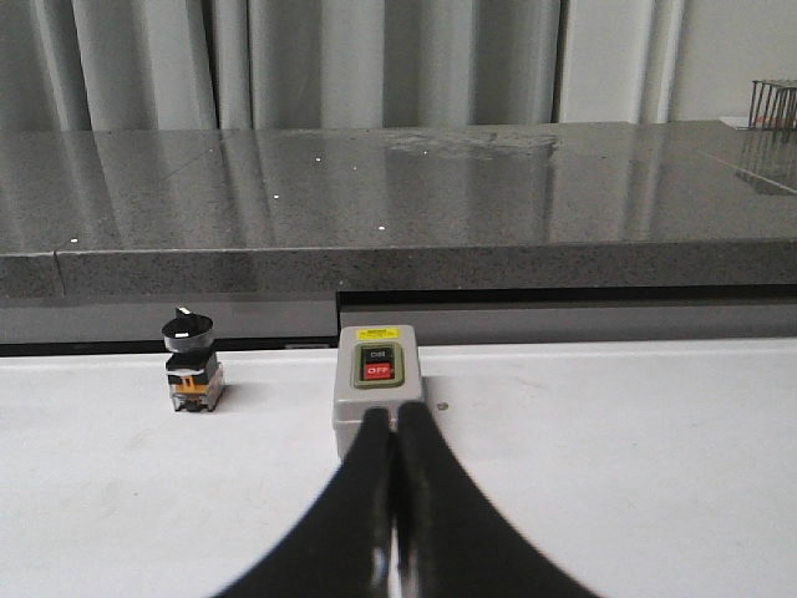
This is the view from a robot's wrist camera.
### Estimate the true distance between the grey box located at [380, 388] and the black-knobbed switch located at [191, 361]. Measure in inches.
Around 5.6 inches, point to point.

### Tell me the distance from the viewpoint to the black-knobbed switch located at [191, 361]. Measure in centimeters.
43.4 centimeters.

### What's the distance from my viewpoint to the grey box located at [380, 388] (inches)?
15.4 inches from the camera.

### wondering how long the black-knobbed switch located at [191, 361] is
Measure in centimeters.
Probably 7.6 centimeters.

